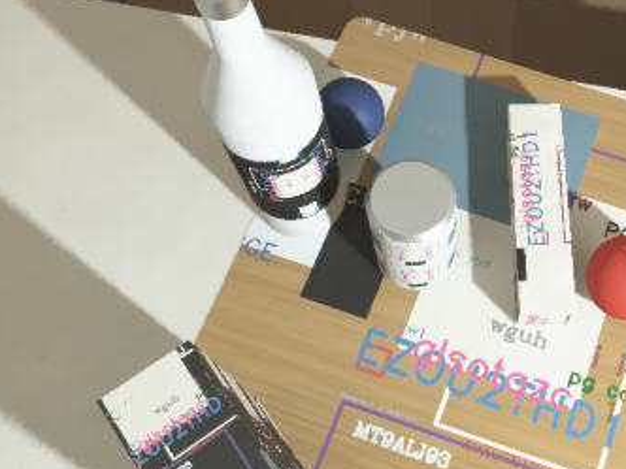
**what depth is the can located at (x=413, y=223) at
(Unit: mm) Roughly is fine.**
Its depth is about 625 mm.

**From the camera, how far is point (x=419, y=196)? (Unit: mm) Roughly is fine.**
Approximately 632 mm.

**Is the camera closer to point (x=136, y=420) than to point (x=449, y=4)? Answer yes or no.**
yes

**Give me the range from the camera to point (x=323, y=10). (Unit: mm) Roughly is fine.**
About 1217 mm from the camera.

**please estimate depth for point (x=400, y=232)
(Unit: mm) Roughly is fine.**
The depth is 624 mm.

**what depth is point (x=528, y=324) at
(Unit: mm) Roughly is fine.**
706 mm.

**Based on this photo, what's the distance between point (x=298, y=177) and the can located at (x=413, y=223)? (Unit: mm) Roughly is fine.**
It's about 94 mm.

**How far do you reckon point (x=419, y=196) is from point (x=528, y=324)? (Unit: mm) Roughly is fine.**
Just about 161 mm.

